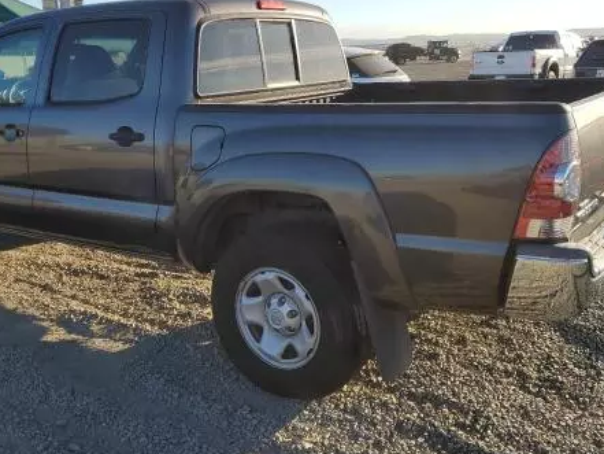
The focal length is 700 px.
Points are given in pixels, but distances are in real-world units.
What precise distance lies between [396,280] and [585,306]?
2.50 ft

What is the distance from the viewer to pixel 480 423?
3233 mm

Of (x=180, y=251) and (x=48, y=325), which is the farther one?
(x=48, y=325)

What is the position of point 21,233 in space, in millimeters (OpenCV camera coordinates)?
(-1915, 47, 4708)

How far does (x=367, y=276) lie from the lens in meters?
3.13

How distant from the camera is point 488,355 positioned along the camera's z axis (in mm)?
3901

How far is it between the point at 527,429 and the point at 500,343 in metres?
0.92

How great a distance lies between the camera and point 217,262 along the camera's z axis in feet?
12.1

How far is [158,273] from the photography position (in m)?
5.42

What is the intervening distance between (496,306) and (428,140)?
2.45 feet

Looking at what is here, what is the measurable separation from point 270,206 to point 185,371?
1033mm

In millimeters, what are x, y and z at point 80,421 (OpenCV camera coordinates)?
(-1053, 922, 3327)

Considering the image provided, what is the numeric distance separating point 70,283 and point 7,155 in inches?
46.1

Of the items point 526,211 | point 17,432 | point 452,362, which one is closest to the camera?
point 526,211

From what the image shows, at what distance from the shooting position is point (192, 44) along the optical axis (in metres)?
3.74

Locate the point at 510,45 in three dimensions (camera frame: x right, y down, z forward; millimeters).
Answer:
(6158, -5359, 20788)

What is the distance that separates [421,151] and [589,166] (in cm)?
70

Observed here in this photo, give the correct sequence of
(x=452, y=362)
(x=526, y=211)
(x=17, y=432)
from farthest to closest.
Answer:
(x=452, y=362)
(x=17, y=432)
(x=526, y=211)

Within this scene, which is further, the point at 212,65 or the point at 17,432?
the point at 212,65

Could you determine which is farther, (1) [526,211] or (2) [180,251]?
(2) [180,251]

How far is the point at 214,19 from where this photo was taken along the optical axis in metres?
3.88

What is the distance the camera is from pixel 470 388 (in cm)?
355

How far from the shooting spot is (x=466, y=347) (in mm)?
4007
